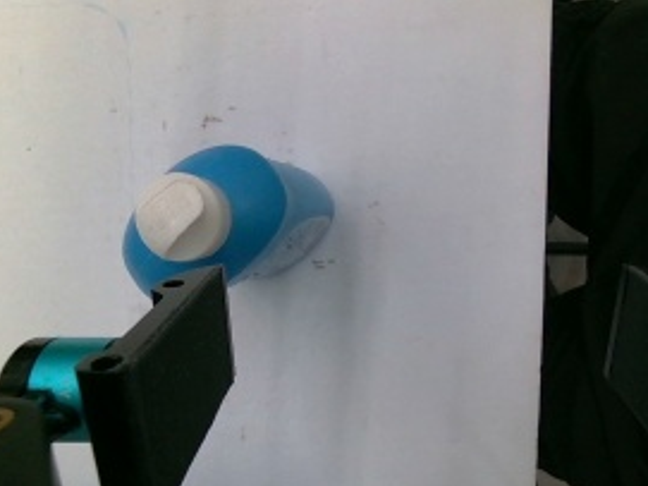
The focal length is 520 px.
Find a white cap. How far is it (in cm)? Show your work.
Position in the image: (182, 209)
Edges: (142, 197), (223, 238)
Size in the image = sqrt((223 - 142)**2 + (238 - 197)**2) = 91 px
True size ~ 3.3 cm
Depth = focal length * true size / size in the image = 520 * 3.3 / 91 = 18.9 cm
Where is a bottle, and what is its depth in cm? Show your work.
Position in the image: (233, 211)
Edges: (222, 146), (233, 282)
Size in the image = sqrt((233 - 222)**2 + (282 - 146)**2) = 136 px
True size ~ 5.8 cm
Depth = focal length * true size / size in the image = 520 * 5.8 / 136 = 22.2 cm
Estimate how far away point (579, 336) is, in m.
0.44
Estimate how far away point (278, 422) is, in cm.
39.5
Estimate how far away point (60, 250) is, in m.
0.39
